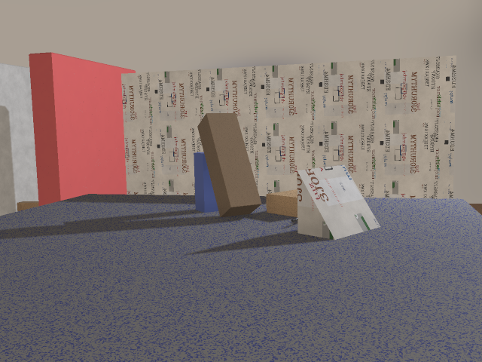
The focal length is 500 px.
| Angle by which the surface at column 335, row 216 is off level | 54° |
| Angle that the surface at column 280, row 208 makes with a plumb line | 0° |
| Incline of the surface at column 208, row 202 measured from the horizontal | 90° |
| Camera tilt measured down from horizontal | 6° |
